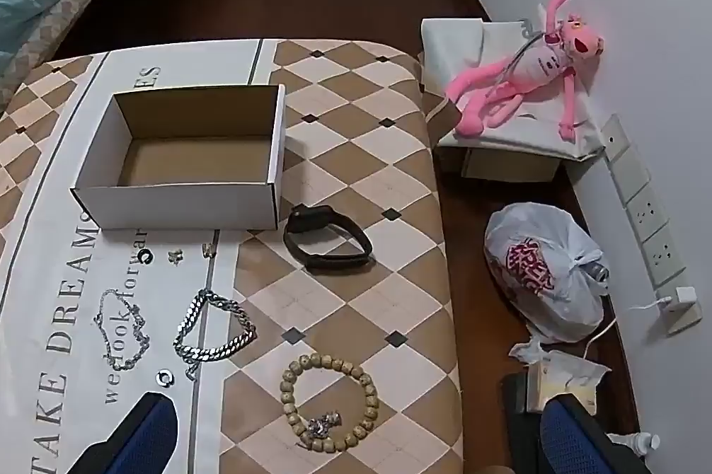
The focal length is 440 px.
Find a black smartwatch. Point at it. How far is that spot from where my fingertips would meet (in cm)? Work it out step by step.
Where the fingertips would meet: pixel (361, 393), depth ≈ 12.9 cm
Black smartwatch: pixel (304, 217), depth ≈ 36.5 cm
Ahead = object depth - fingertip depth = 36.5 - 12.9 = 23.6 cm
Right of the fingertips ≈ -4.6 cm
Down from the fingertips ≈ -8.3 cm
Straight-line distance = √(ahead² + right² + down²) = √(23.6² + (-4.6)² + (-8.3)²) = 25.4 cm
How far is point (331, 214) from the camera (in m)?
0.37
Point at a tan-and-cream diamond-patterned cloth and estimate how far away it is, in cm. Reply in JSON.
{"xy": [359, 153], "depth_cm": 43.9}
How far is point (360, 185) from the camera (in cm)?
42.1
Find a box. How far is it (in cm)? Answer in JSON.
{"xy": [170, 156], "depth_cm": 41.5}
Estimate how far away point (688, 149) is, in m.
0.56
